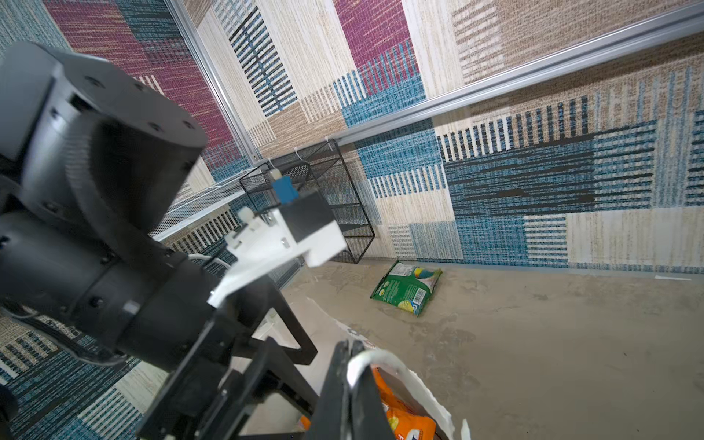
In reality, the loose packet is 13.4 centimetres wide.
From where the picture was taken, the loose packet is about 58.9 centimetres away.
